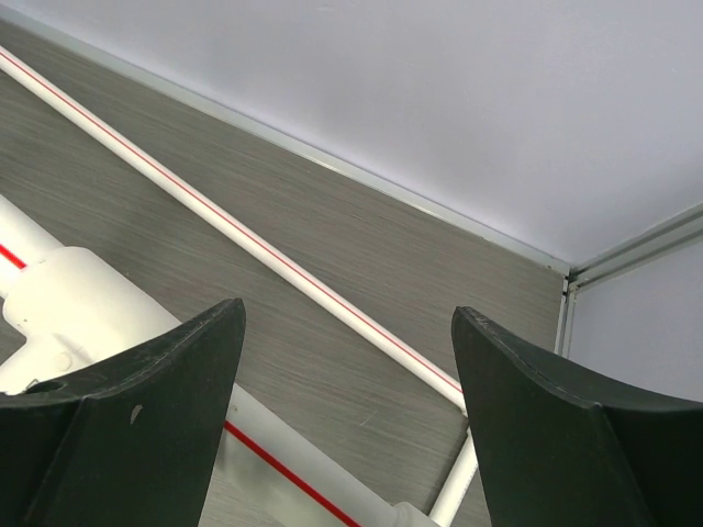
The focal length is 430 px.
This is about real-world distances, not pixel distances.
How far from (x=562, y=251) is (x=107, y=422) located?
734mm

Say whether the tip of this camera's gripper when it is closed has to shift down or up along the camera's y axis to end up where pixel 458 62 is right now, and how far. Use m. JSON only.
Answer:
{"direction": "up", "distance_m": 0.241}

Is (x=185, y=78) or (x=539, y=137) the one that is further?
(x=185, y=78)

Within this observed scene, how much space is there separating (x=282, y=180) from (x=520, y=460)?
0.575 metres

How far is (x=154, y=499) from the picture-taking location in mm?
87

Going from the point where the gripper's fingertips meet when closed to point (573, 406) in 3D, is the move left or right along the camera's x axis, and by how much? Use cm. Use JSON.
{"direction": "right", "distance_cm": 3.8}

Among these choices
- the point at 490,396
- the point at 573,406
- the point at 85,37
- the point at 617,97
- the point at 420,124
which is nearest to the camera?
the point at 573,406

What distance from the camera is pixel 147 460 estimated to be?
0.084 m

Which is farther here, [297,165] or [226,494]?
[297,165]

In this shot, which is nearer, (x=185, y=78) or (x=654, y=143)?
(x=654, y=143)

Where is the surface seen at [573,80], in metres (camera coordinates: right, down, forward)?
(0.233, -0.192, 0.449)

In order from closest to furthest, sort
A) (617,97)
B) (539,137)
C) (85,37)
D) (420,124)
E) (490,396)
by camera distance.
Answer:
(490,396) < (617,97) < (539,137) < (420,124) < (85,37)

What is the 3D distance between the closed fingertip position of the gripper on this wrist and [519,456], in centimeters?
7.4

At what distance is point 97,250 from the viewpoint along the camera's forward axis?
522 millimetres

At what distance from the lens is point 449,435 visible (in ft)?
1.791

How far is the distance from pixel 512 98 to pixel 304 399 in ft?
1.407

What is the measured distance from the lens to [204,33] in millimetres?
554

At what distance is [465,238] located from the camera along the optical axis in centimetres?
66.6

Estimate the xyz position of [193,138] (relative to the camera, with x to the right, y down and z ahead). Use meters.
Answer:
(-0.228, -0.178, 0.613)

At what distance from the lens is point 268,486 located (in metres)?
0.133

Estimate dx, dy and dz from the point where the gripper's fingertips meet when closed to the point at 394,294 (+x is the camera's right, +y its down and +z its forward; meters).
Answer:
(0.061, 0.026, 0.451)

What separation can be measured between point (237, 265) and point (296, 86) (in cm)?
25.5

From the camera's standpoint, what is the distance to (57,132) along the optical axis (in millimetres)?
566

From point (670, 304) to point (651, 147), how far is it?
7.69 inches

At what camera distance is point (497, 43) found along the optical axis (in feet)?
1.448

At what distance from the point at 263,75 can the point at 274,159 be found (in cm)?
11.6

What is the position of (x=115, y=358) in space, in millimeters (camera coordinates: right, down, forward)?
(-52, 21, 93)
